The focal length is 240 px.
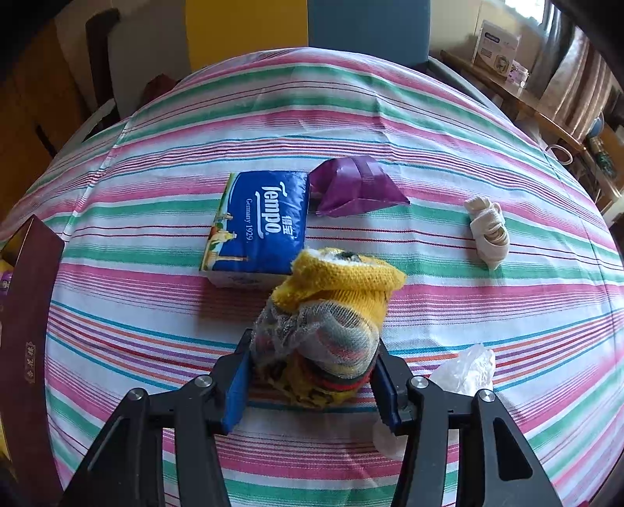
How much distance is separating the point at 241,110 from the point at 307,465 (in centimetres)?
30.4

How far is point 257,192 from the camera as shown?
132mm

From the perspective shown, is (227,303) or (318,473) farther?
(227,303)

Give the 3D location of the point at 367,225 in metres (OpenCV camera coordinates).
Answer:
(0.038, -0.031, 0.153)

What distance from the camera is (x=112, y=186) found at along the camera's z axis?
180 mm

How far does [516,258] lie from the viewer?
0.469 ft

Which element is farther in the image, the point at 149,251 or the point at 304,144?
the point at 304,144

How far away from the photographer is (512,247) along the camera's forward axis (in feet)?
0.48

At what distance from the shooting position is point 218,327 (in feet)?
0.41

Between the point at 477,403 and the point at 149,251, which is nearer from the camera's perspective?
the point at 477,403

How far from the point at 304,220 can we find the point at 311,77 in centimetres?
19.1

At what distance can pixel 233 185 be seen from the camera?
0.14 metres

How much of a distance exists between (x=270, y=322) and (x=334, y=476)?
0.291ft

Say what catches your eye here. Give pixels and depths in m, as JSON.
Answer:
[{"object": "striped tabletop", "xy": [351, 117], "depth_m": 0.202}, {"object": "white cloth roll", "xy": [487, 230], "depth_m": 0.127}]

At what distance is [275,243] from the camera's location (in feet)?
0.39

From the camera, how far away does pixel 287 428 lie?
0.10m

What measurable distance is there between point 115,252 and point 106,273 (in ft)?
0.06

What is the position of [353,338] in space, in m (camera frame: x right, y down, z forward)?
(0.014, 0.021, 0.074)
